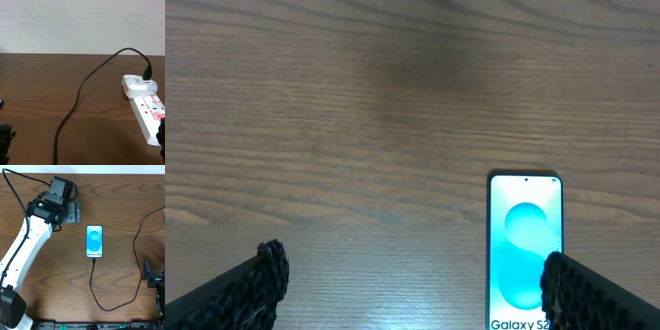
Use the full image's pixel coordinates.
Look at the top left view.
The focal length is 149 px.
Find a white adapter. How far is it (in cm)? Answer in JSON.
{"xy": [136, 83], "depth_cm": 33.1}
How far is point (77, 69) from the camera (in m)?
0.500
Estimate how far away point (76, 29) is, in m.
0.552
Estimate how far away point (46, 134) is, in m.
0.282
